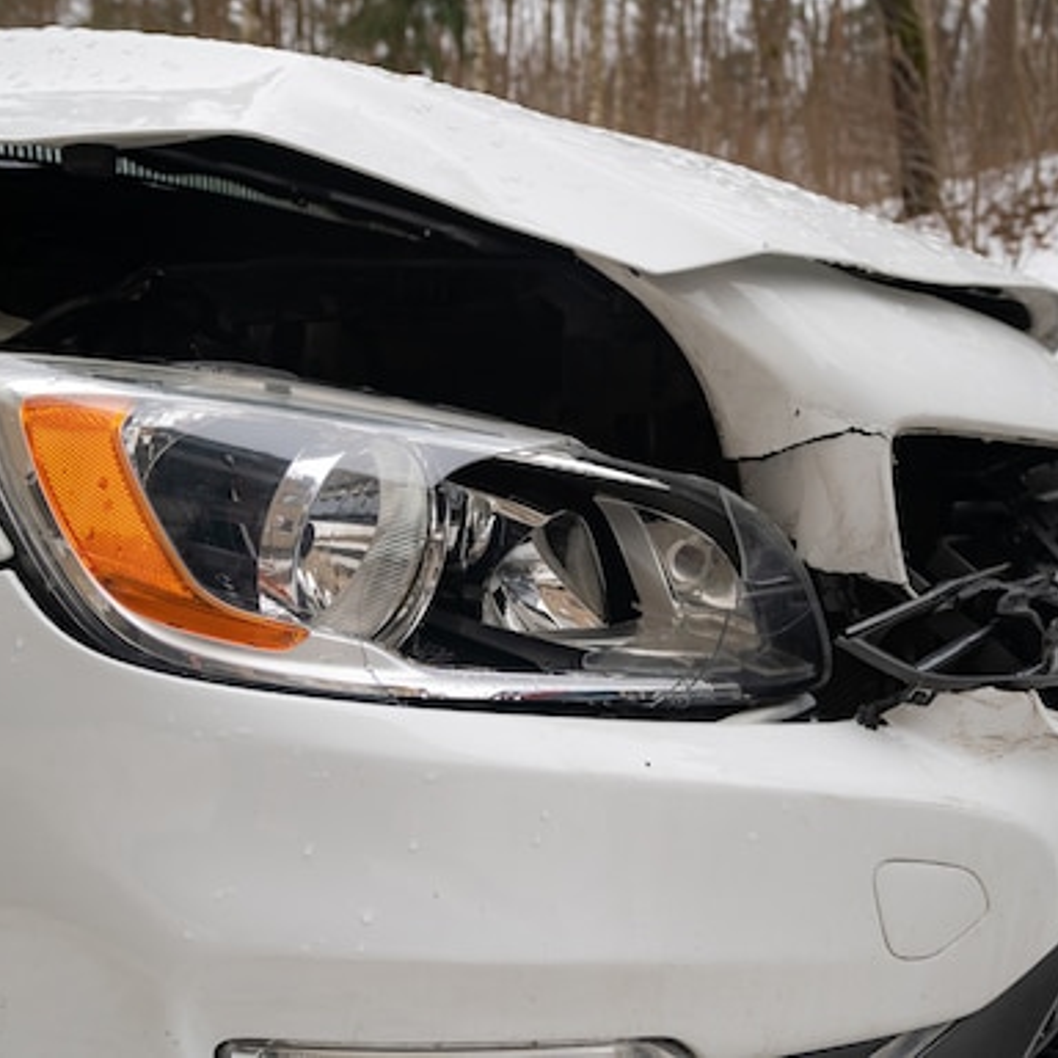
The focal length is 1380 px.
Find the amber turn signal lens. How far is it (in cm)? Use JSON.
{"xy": [125, 524], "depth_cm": 87.0}
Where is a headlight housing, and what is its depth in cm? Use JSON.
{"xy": [381, 544], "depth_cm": 91.1}
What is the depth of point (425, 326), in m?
1.36
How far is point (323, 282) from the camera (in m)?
1.37
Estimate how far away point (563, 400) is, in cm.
134.8
